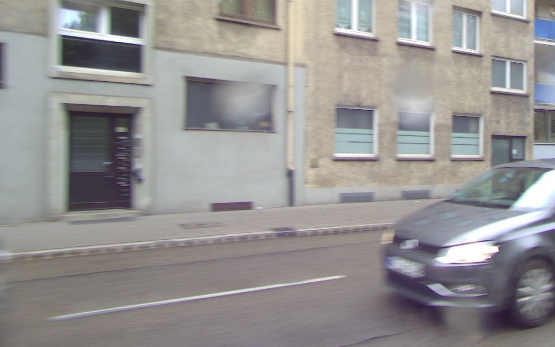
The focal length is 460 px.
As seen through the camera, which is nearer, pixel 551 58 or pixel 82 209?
pixel 82 209

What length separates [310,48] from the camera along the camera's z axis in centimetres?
1270

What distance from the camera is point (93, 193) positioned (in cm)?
1097

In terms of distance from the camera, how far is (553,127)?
20.3 meters

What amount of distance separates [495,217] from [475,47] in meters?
13.1

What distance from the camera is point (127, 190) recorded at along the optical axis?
11.2 m

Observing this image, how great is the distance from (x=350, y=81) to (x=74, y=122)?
23.4 ft

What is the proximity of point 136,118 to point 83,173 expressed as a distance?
1.60 metres

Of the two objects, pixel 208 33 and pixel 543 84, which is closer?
pixel 208 33

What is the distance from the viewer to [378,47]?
44.3ft

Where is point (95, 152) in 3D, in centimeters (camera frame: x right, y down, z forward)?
(-401, -48, 1090)

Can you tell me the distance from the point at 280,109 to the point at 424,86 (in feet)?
16.6

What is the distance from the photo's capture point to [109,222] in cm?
973

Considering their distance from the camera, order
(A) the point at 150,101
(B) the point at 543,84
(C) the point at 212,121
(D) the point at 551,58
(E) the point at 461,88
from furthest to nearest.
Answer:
(D) the point at 551,58, (B) the point at 543,84, (E) the point at 461,88, (C) the point at 212,121, (A) the point at 150,101

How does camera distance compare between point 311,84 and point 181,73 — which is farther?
point 311,84

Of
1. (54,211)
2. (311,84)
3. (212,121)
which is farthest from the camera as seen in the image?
(311,84)

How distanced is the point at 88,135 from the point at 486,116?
1241 cm

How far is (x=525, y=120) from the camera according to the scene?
16130mm

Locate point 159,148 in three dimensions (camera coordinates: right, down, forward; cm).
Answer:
(-271, -57, 1115)

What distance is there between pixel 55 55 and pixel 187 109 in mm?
2899

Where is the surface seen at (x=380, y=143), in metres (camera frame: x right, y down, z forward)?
(3.16, -0.87, 13.77)

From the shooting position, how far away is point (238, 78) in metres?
11.9

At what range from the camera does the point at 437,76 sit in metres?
14.5
